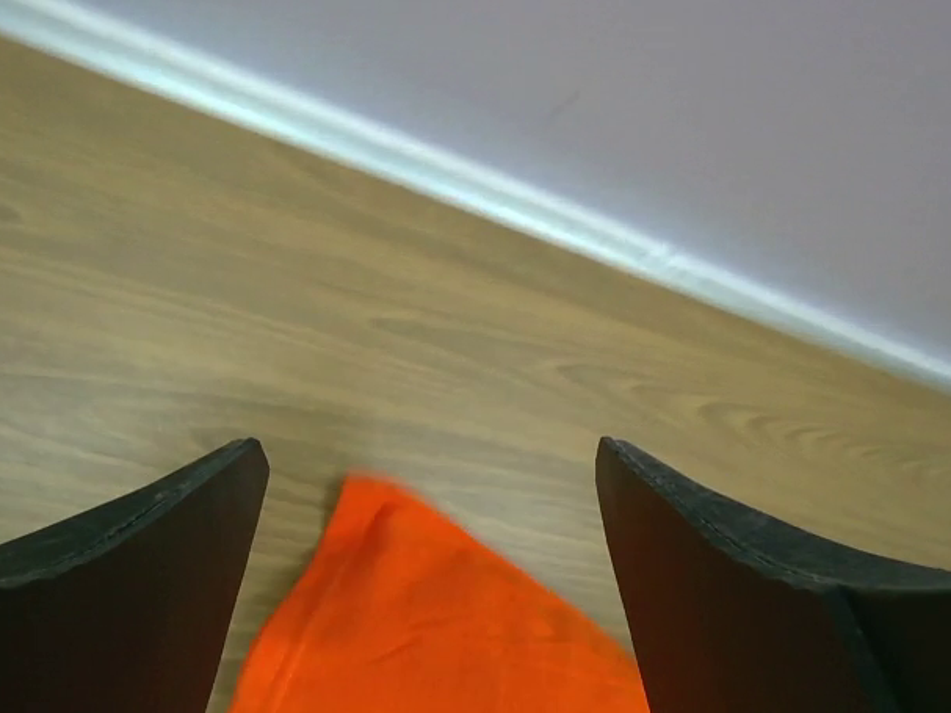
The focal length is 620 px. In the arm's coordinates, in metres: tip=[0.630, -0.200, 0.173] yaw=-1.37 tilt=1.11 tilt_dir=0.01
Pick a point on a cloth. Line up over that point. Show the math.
Cloth: at (409, 643)
Spot straight below the gripper: (333, 473)
Offset right in the image ≈ 0.036 m
Offset up in the image ≈ -0.076 m
Image right, in the arm's axes = (cos(yaw), sin(yaw)) = (cos(-1.37), sin(-1.37)) = (0.199, -0.980)
Image up, in the arm's axes = (-sin(yaw), cos(yaw)) = (0.980, 0.199)
Move = offset right × image right + offset up × image up = 0.036 × (0.199, -0.980) + (-0.076) × (0.980, 0.199) = (-0.067, -0.050) m
Target = tip + move = (0.630, -0.200) + (-0.067, -0.050) = (0.563, -0.250) m
Distance to move = √((-0.067)² + (-0.050)²) = 0.084 m
Lined up to begin with (within 0.02 m)? 0.084 ≥ 0.02, so no
